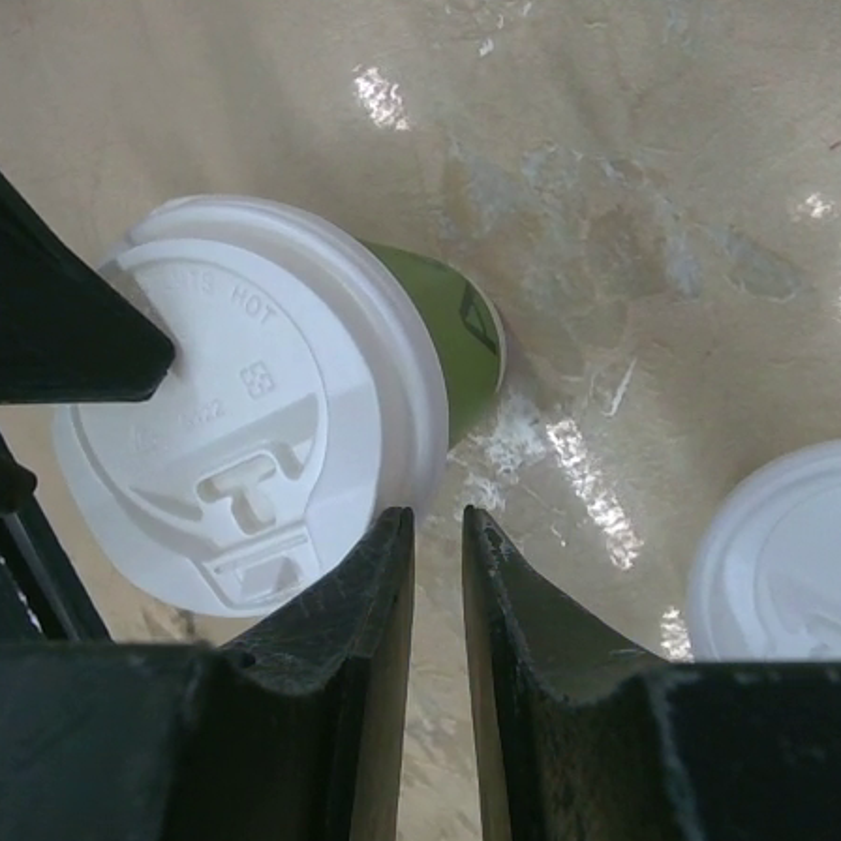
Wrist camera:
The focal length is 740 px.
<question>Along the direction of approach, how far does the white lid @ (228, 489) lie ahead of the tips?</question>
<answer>0.007 metres</answer>
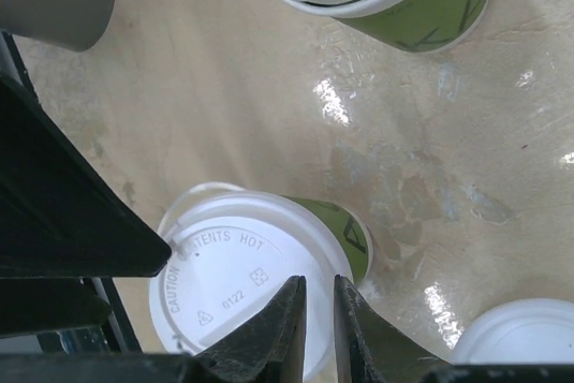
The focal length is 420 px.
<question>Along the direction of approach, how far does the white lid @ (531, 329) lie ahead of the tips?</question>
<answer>0.017 metres</answer>
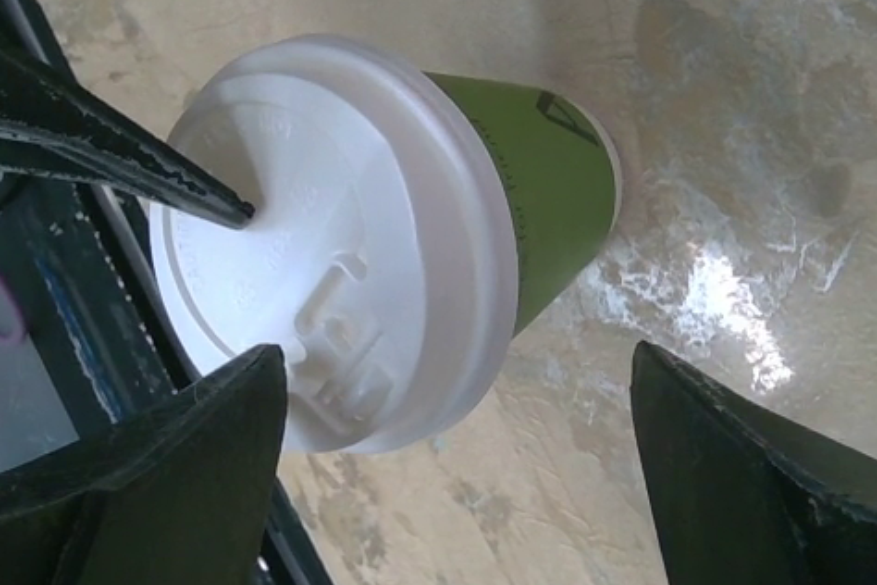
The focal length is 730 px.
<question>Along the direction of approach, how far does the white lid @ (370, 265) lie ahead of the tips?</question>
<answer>0.005 metres</answer>
